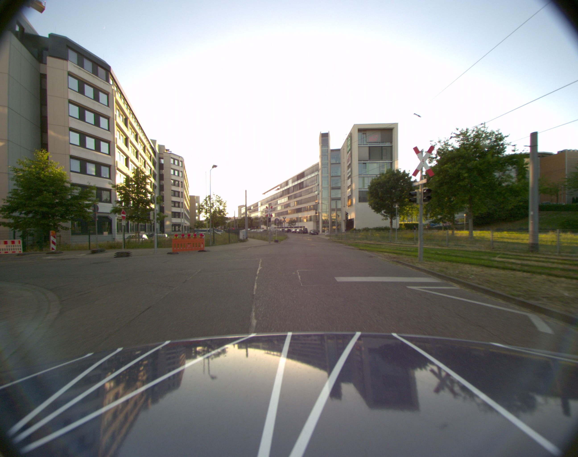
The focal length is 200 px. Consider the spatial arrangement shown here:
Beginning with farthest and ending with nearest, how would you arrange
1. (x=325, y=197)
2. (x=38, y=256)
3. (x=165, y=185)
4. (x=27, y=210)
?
(x=165, y=185) → (x=325, y=197) → (x=27, y=210) → (x=38, y=256)

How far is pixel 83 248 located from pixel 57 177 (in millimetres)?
6861

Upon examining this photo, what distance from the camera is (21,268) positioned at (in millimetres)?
9811

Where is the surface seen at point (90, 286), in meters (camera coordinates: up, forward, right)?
(-1.76, 6.42, -6.31)

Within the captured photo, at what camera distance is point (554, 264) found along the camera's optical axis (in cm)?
822

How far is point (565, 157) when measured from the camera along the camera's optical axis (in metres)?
58.8

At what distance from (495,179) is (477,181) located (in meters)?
3.47

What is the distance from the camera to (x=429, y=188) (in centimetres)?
2138

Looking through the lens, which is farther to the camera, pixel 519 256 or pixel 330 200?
pixel 330 200

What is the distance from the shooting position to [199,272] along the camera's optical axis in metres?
8.11

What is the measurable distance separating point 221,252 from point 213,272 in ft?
23.6

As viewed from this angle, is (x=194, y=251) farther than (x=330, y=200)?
No

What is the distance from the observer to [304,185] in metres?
78.9

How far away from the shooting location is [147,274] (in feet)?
26.2

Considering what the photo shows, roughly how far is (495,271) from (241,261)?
33.6ft

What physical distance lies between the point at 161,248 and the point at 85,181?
16.8 m

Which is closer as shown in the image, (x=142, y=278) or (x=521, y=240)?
(x=142, y=278)

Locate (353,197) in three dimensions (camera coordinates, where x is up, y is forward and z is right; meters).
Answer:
(7.66, 46.22, 14.48)

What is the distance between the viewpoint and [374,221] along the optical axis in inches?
1769

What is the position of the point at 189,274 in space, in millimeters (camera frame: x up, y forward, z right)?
(-1671, 7785, -3848)

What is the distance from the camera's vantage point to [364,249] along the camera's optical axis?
577 inches

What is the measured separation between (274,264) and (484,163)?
1815cm

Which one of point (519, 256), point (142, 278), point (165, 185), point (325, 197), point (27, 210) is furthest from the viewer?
point (165, 185)
